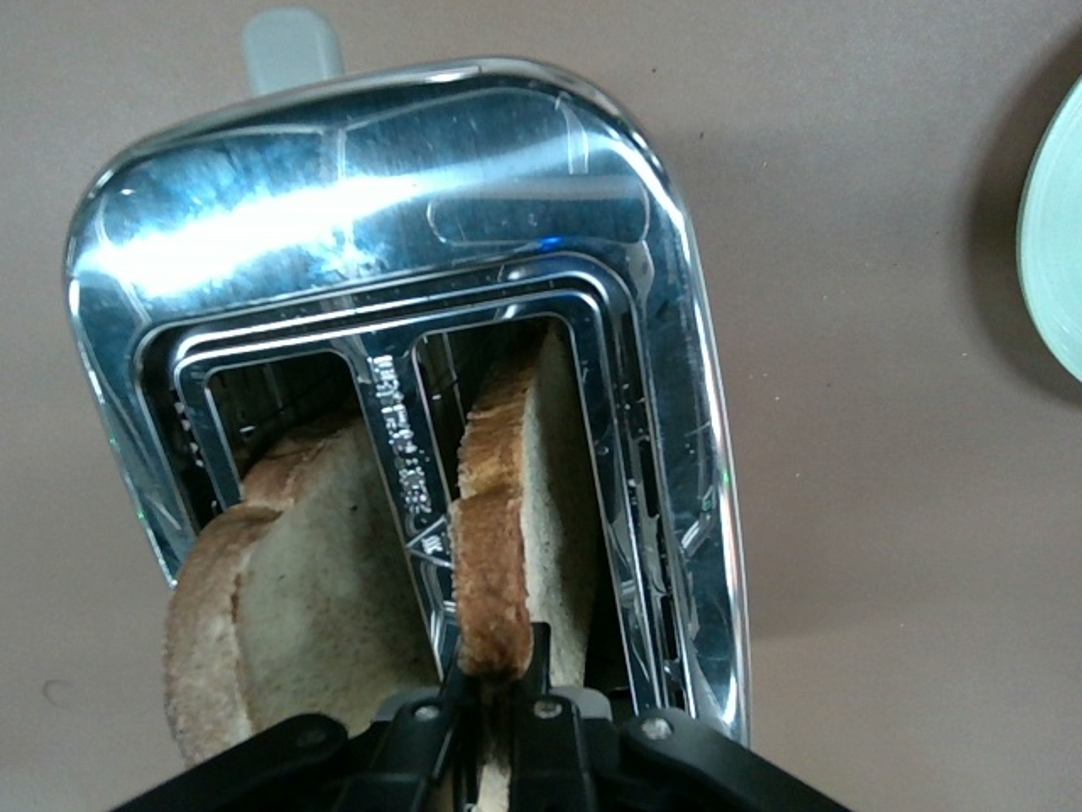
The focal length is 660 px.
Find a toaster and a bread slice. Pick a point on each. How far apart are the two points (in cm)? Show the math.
Toaster: at (313, 249), depth ≈ 14.1 cm
Bread slice: at (295, 616), depth ≈ 14.9 cm
Gap in the image plane ≈ 8.2 cm
Depth gap = 14.9 - 14.1 = 0.8 cm
Total distance = √(gap in the image plane² + depth gap²) = √(8.2² + 0.8²) = 8.2 cm
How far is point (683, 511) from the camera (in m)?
0.160
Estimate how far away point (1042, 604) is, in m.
0.367
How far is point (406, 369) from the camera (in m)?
0.150
